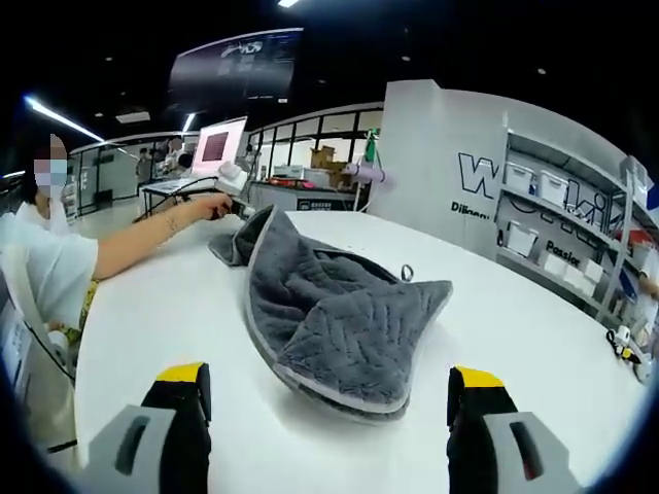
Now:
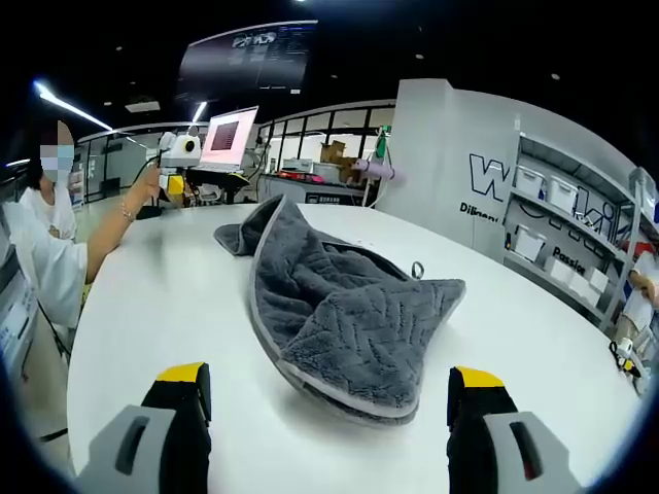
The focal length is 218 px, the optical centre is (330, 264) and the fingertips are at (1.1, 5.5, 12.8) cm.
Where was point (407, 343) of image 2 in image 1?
[395, 344]
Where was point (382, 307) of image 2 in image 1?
[369, 311]
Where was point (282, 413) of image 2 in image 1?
[280, 413]
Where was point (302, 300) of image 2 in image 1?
[295, 306]
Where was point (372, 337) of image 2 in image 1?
[361, 339]
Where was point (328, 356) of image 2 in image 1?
[320, 358]
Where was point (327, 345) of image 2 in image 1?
[318, 348]
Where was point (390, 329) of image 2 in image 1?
[378, 331]
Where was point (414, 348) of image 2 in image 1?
[402, 348]
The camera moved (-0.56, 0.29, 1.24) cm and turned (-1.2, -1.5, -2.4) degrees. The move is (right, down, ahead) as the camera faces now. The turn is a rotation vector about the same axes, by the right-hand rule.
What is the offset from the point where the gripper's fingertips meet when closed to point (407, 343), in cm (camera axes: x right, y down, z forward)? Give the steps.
Match in image 1: (395, 344)
Lens distortion: too large to triangulate
Estimated depth ≈ 17.6 cm
Right of the camera ≈ 6.8 cm
Down from the camera ≈ 7.0 cm
From the fingertips = (right, down, depth) − fingertips = (6.8, 7.0, 17.6) − (1.1, 5.5, 12.8) = (5.7, 1.5, 4.8) cm
Between the fingers? no
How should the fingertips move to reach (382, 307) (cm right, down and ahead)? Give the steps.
Match in image 1: (369, 311)
Lens distortion: small
Corrected for the turn = (369, 311) rotated by (1.2, 1.5, 2.4) degrees = (373, 308)
Disparity in x = 373 − 382 = -9 px, too small to triangulate
Estimated depth ≈ 18.1 cm
Right of the camera ≈ 4.5 cm
Down from the camera ≈ 3.6 cm
From the fingertips = (right, down, depth) − fingertips = (4.5, 3.6, 18.1) − (1.1, 5.5, 12.8) = (3.4, -1.9, 5.3) cm
Between the fingers? no
